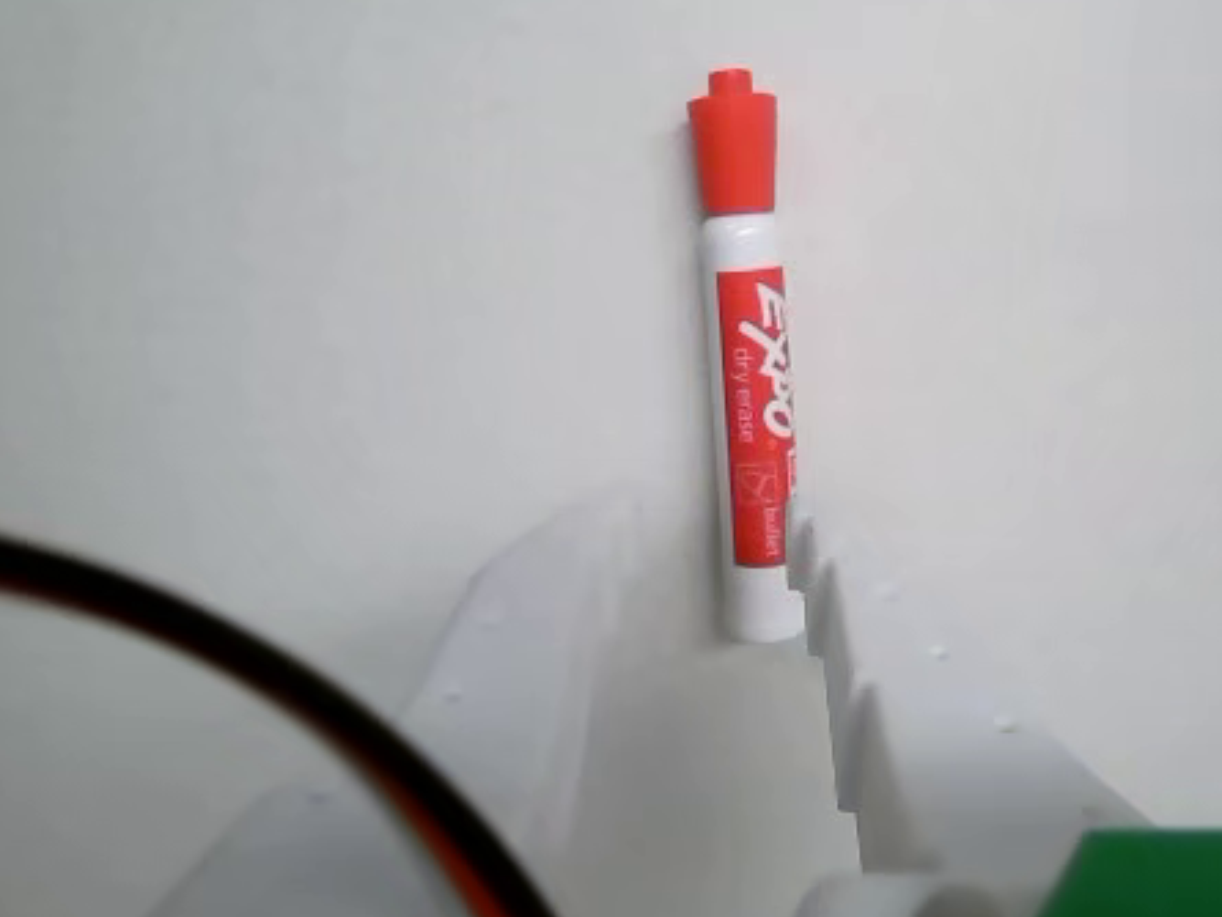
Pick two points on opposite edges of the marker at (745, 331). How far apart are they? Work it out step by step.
Real size ≈ 11.4 cm
Edge pixels: (730, 69), (763, 642)
Apparent size = √((763 - 730)² + (642 - 69)²) = 574 px
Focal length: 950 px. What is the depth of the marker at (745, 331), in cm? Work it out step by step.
Distance from the camera = focal length · real size / apparent size = 950 · 11.4 / 574 = 18.9 cm
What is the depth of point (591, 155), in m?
0.199
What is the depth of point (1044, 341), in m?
0.202
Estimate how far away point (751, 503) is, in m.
0.191
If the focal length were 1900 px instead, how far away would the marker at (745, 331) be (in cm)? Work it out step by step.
Distance from the camera = focal length · real size / apparent size = 1900 · 11.4 / 574 = 37.7 cm
